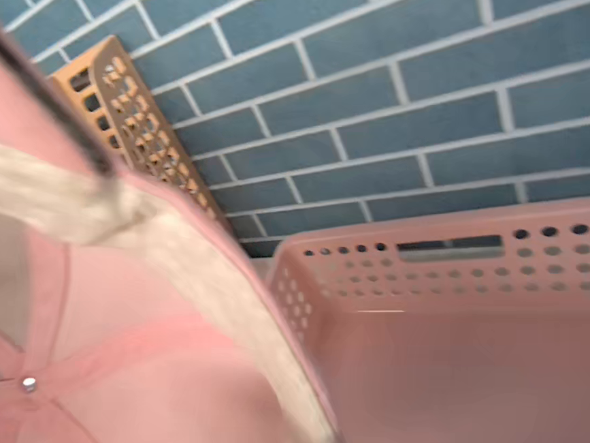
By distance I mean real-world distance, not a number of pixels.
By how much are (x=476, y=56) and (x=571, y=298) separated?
173 millimetres

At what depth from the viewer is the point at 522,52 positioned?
37.1cm

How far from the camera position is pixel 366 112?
17.37 inches

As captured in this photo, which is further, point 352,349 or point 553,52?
point 352,349

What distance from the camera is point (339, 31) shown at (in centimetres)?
39.8

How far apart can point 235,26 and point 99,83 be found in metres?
0.137

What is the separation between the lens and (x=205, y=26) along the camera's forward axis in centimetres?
41.8

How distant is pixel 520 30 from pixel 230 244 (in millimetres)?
343

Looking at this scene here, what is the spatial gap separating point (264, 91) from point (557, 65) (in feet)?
0.716

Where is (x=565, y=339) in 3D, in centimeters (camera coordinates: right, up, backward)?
(17.6, -7.5, -37.4)

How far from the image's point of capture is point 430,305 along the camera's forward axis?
42.4 cm

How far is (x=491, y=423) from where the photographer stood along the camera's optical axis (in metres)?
0.345

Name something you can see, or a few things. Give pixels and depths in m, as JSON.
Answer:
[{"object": "pink perforated basket", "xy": [505, 261], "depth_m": 0.387}]

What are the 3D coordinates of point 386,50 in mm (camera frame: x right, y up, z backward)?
(66, 126, -398)

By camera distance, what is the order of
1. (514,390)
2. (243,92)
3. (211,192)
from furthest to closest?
(211,192) > (243,92) > (514,390)

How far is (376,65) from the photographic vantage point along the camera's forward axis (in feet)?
1.342

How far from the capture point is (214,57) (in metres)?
0.437

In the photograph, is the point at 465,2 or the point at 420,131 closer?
the point at 465,2
